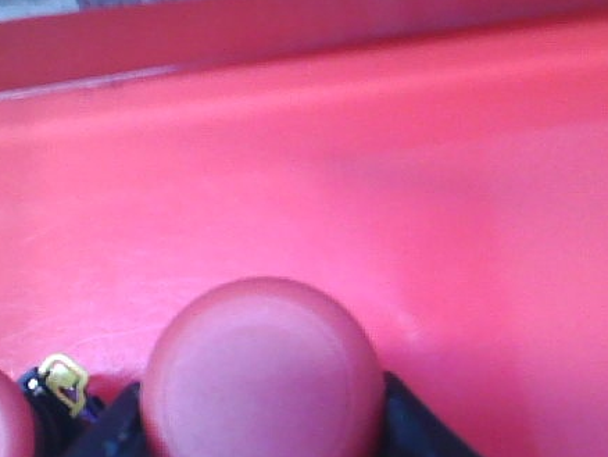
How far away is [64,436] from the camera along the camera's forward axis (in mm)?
168

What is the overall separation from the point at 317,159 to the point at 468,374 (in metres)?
0.088

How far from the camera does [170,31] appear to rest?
0.229 m

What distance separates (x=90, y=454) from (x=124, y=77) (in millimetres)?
189

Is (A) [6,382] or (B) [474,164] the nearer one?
(A) [6,382]

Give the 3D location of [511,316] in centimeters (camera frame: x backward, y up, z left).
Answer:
(-22.5, -2.8, -6.6)

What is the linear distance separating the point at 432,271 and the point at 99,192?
11.8cm

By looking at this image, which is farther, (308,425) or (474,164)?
(474,164)

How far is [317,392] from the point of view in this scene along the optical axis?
0.104m

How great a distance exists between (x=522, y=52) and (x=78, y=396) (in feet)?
0.644

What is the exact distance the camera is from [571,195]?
24.1 centimetres

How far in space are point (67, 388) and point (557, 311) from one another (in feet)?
0.499

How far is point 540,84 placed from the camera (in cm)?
25.8

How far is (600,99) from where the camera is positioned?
10.08 inches

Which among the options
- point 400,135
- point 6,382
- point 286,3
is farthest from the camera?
point 400,135

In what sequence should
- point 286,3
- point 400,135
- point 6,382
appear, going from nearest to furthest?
point 6,382 → point 286,3 → point 400,135

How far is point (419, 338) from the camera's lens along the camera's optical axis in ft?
0.726

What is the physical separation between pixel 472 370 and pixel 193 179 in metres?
0.113

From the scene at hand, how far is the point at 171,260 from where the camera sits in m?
0.229

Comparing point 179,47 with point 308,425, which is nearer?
point 308,425

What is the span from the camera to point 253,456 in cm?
10.2

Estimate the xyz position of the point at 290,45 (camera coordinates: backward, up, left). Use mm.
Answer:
(-247, 65, 5)

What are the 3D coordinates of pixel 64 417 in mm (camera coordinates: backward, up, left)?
(-171, -49, 62)
